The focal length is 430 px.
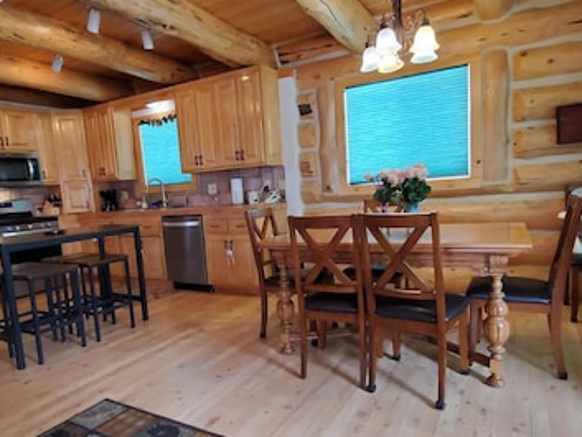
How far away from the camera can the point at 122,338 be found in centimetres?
328

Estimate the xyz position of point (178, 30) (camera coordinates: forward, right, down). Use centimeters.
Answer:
(360, -95, -154)

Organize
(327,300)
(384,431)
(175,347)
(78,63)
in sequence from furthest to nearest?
1. (78,63)
2. (175,347)
3. (327,300)
4. (384,431)

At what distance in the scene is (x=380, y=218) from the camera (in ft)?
6.98

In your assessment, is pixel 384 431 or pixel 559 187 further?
pixel 559 187

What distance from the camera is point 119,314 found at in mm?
4012

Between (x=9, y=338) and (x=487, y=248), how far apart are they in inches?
123

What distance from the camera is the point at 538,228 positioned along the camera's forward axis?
3.89 metres

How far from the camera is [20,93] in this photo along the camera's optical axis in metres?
5.26

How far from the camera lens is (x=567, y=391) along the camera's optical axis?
229cm

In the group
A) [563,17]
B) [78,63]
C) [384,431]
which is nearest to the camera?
[384,431]

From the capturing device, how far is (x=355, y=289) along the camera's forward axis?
2339 mm

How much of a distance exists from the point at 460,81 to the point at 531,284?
216 cm

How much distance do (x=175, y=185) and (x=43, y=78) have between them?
1922 mm

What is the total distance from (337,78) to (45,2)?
2710mm

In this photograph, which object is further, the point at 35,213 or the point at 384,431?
the point at 35,213

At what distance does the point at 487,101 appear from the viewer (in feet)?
12.9

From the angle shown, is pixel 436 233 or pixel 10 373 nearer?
pixel 436 233

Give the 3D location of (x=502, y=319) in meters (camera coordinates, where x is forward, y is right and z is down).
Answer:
(2.38, 1.11, 0.55)

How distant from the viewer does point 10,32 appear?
331 centimetres

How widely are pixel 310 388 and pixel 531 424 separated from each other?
3.45 feet

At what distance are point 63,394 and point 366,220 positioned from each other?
2003mm

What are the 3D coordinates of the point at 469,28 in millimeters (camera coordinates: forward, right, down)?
(3985, 1483, -1592)
